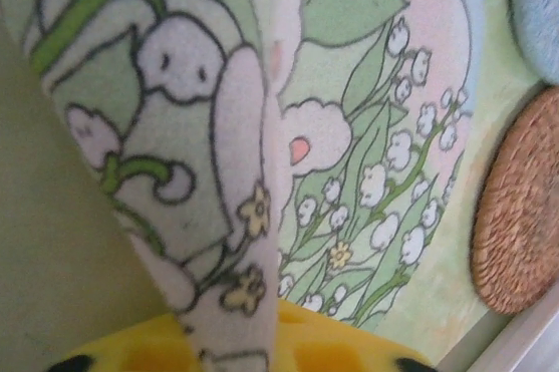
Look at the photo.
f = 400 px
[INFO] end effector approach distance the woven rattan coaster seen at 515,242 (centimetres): 6
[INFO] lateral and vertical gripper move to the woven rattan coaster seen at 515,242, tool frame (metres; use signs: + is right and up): +0.11, -0.03
